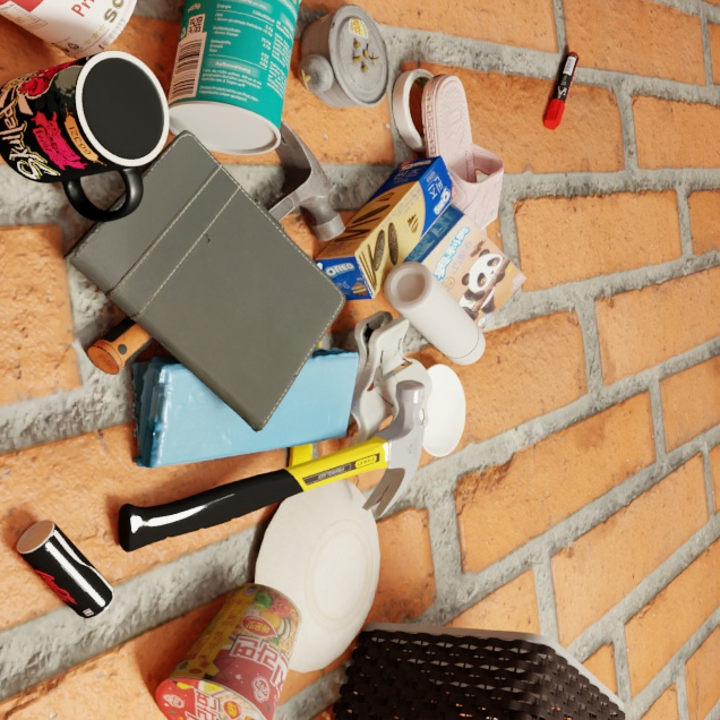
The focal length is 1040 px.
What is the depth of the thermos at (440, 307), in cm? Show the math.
Opposite edges: (392, 269), (476, 361)
Physical size across the line of sight ≈ 13.7 cm
Size in pixels = sqrt((476 - 392)^2 + (361 - 269)^2) = 125 px
Depth = focal length * physical size / size in pixels = 1040 * 13.7 / 125 = 114.0 cm
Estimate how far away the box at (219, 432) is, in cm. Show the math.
Opposite edges: (134, 414), (351, 402)
Physical size across the line of sight ≈ 19.4 cm
Size in pixels = sqrt((351 - 134)^2 + (414 - 402)^2) = 217 px
Depth = focal length * physical size / size in pixels = 1040 * 19.4 / 217 = 93.0 cm
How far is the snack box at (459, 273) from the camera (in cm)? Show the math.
Opposite edges: (428, 229), (508, 300)
Physical size across the line of sight ≈ 12.4 cm
Size in pixels = sqrt((508 - 428)^2 + (300 - 229)^2) = 107 px
Depth = focal length * physical size / size in pixels = 1040 * 12.4 / 107 = 120.5 cm
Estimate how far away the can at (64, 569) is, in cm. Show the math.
Opposite edges: (27, 528), (103, 610)
Physical size across the line of sight ≈ 8.3 cm
Size in pixels = sqrt((103 - 27)^2 + (610 - 528)^2) = 112 px
Depth = focal length * physical size / size in pixels = 1040 * 8.3 / 112 = 77.1 cm
